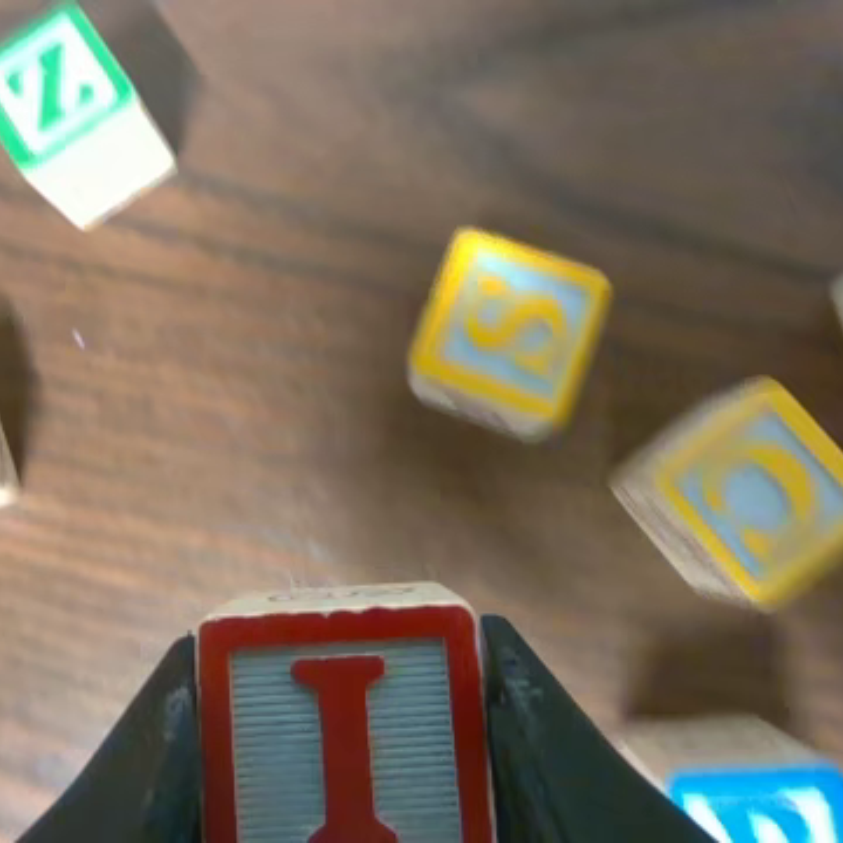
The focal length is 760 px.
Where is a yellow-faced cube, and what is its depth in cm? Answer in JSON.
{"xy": [518, 307], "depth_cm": 14.3}
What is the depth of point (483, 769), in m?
0.08
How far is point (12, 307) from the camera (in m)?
0.19
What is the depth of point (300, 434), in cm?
17.5
